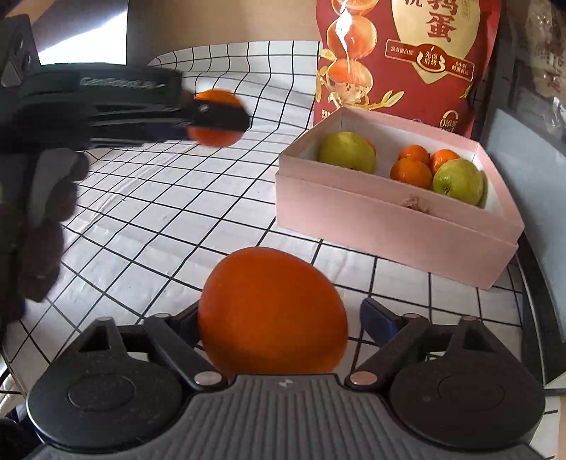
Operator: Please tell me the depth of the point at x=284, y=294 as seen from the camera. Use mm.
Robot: It's roughly 98 mm from the lens.
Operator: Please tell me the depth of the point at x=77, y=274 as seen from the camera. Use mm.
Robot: It's roughly 187 mm from the lens.
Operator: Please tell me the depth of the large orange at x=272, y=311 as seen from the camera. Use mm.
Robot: It's roughly 95 mm from the lens.
